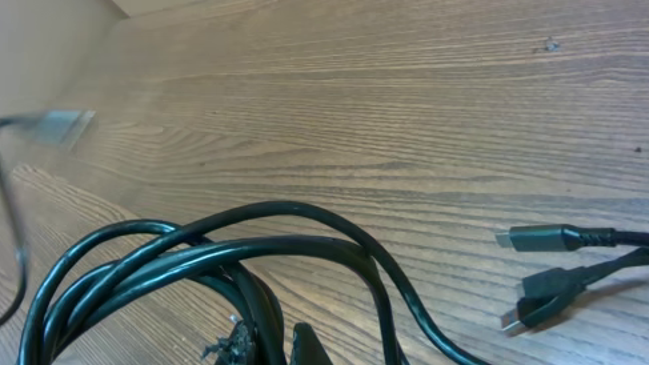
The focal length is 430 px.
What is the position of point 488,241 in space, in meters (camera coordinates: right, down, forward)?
(0.103, 0.038, 0.284)

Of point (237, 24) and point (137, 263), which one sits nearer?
point (137, 263)

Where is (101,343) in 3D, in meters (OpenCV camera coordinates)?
(-0.228, 0.165, 0.423)

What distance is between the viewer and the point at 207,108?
21.46 inches

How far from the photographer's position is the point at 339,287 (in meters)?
0.320

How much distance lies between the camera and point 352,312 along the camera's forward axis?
30.6cm

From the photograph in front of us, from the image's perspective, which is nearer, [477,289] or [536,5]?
[477,289]

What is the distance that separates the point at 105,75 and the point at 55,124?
0.490ft

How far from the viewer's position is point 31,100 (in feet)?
2.764

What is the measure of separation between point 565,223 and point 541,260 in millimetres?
27

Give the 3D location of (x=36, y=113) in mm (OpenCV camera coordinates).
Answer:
(-602, -144, 853)

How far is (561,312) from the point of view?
0.245 meters

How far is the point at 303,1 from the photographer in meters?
0.553

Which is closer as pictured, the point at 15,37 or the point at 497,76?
the point at 497,76

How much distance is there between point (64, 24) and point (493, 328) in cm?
97.5

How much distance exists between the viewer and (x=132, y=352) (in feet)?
1.292

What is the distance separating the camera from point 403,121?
1.211 feet

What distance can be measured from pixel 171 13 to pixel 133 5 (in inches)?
5.59

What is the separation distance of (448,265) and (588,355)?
8.7cm

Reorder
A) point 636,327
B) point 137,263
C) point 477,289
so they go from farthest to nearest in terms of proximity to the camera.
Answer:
1. point 477,289
2. point 636,327
3. point 137,263

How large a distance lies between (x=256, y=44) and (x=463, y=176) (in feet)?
1.160

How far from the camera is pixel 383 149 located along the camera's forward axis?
365 mm

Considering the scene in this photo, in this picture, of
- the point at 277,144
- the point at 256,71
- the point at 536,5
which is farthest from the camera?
the point at 256,71
